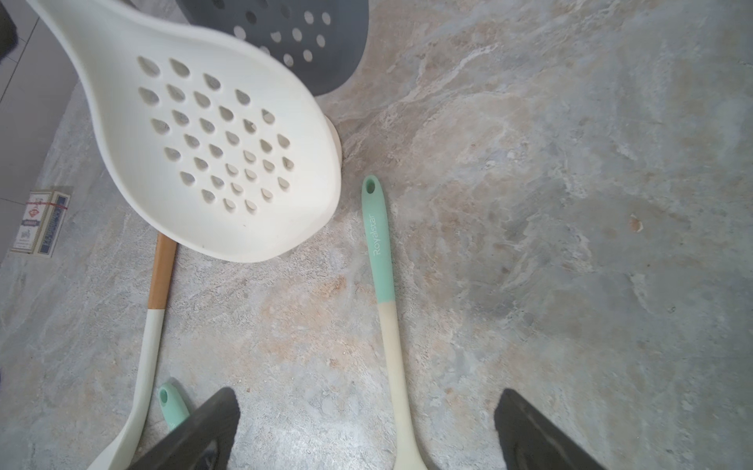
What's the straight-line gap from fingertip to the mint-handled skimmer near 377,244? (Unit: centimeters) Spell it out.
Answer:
Fourteen centimetres
